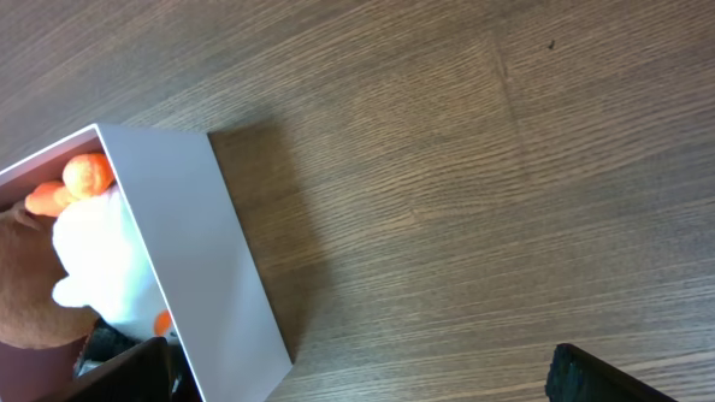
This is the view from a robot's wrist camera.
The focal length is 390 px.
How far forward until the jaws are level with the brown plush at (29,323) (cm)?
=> Something like 13.2 centimetres.
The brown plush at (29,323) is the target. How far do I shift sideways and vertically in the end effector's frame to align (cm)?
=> The gripper should go 22.7 centimetres left and 10.2 centimetres down.
